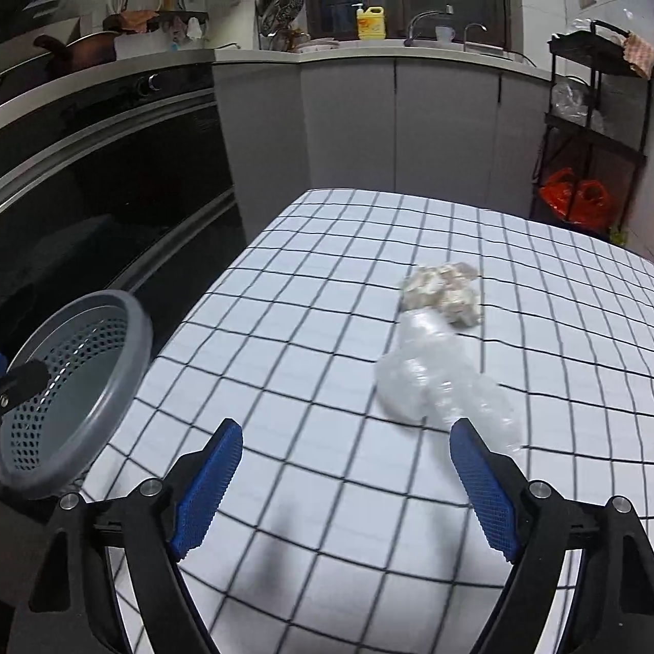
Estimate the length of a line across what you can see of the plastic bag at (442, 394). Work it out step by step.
True size: about 5.1 cm
Opposite edges: (411, 420), (474, 369)
Size in the image = sqrt((474 - 411)^2 + (420 - 369)^2) = 81 px
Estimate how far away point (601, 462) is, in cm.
16.0
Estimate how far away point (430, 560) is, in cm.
13.9
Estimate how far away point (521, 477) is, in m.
0.075
